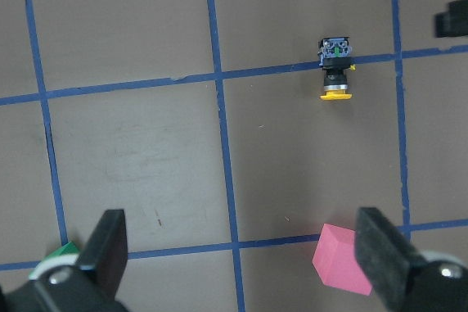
- Could you estimate how far the pink cube is from the camera? Give it in metres. Round it. Tell me briefly.
- Roughly 0.47 meters.
- For alignment with the pink cube, how should the TCP move sideways and vertically in the tool frame? Give it in metres. Round it. Reply in plain English.
- 0.14 meters to the right and 0.20 meters down to line up with the pink cube.
